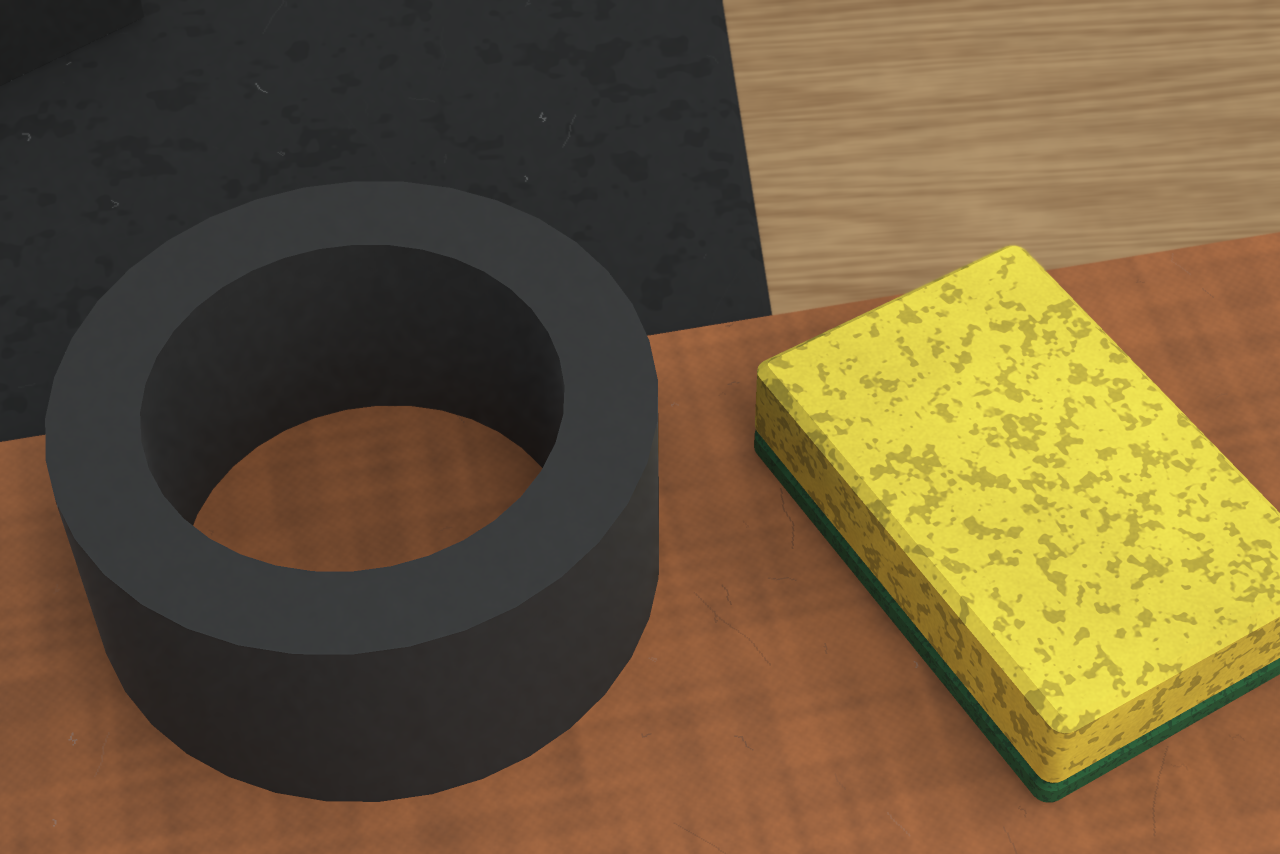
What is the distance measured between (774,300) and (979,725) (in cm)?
133.7

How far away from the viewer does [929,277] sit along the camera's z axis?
178.2 cm

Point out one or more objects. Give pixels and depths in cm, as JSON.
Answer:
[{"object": "sponge", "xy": [1030, 516], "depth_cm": 44.0}]

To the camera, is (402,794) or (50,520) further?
(50,520)

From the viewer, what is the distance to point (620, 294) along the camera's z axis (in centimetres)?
44.6

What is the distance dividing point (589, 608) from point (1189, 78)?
5.204 ft

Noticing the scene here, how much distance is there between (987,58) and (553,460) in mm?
1566

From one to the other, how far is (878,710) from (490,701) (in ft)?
0.25

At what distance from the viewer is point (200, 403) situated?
0.46 m

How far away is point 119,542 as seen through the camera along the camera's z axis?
1.351 feet

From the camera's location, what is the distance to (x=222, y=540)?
47.2 centimetres

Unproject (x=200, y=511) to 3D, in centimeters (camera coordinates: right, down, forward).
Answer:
(-8.7, 1.7, 47.6)

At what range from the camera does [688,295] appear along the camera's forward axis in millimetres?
514

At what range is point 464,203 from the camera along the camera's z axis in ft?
1.51

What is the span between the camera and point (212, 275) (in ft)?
1.48

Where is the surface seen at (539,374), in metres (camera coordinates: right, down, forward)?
(-0.019, -0.010, 0.457)

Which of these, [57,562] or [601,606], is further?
[57,562]
